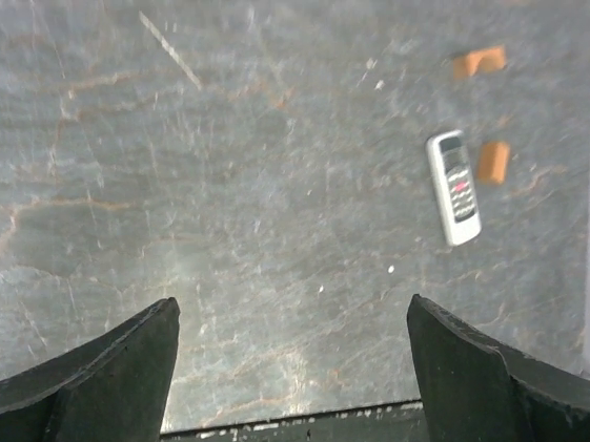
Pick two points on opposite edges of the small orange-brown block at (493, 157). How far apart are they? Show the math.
True span: about 5.4 cm
Edge pixels: (490, 183), (496, 142)
Apparent span = sqrt((496 - 490)^2 + (183 - 142)^2) = 41 px
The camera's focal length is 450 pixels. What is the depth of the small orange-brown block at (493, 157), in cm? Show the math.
Distance from the camera = focal length * true span / apparent span = 450 * 5.4 / 41 = 59.3 cm
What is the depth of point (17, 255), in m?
0.312
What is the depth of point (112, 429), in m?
0.095
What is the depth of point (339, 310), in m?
0.468
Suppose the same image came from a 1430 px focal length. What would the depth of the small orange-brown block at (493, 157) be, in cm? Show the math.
Distance from the camera = focal length * true span / apparent span = 1430 * 5.4 / 41 = 188.3 cm
